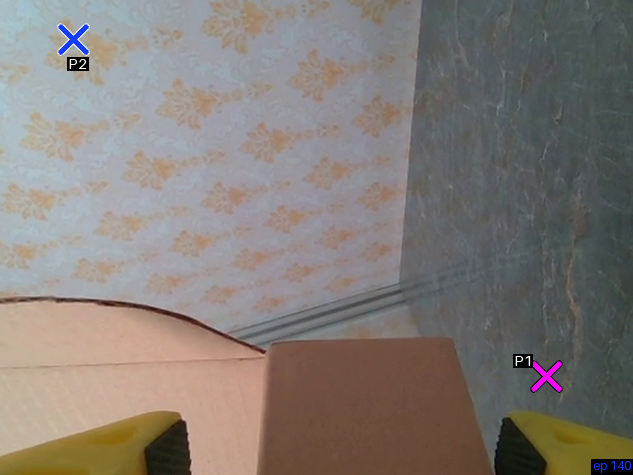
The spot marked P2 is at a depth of 39.5 centimeters.
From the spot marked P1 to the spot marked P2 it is 45.4 centimeters.
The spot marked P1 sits 38.7 centimeters from the camera.
